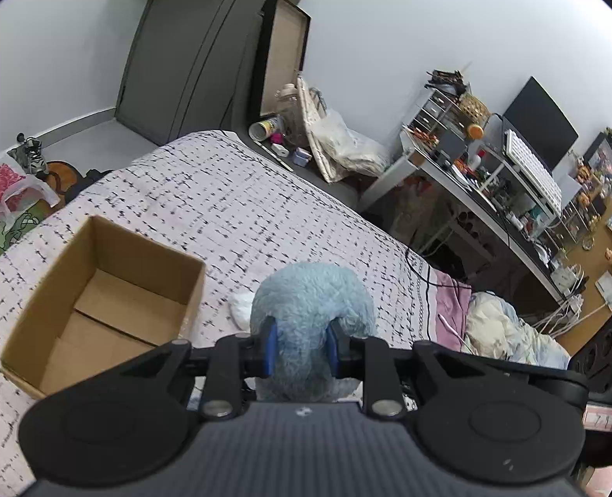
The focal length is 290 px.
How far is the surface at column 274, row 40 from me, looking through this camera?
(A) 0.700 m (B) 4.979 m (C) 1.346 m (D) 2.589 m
(A) 0.700 m
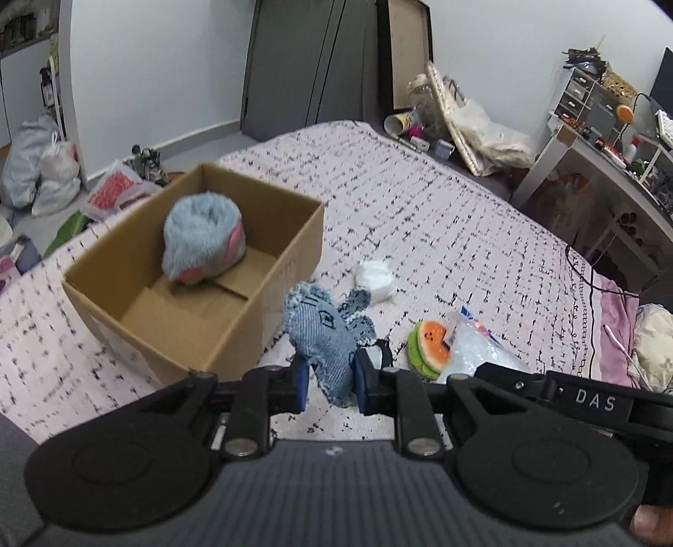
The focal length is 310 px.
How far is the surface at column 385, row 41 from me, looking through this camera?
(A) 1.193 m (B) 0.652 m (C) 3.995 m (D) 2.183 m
(B) 0.652 m
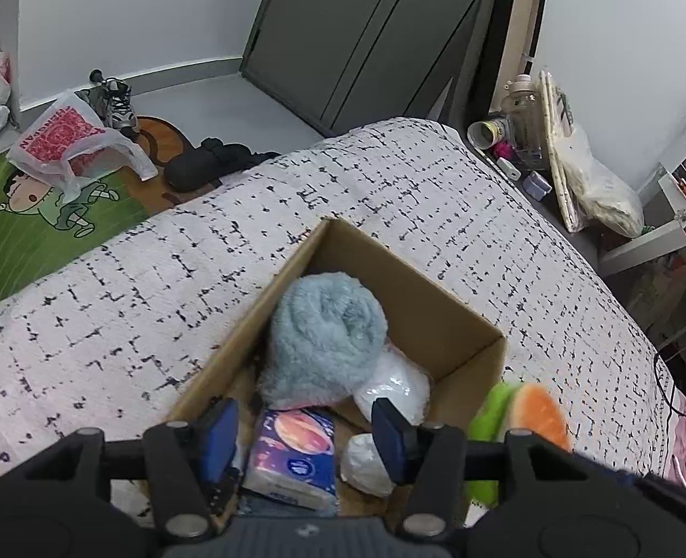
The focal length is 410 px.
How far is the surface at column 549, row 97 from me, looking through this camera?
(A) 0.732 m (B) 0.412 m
(A) 0.732 m
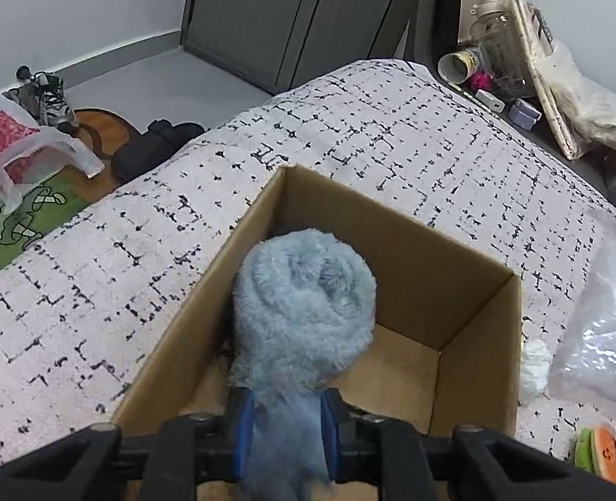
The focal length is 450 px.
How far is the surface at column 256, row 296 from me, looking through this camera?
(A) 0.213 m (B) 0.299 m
(A) 0.213 m
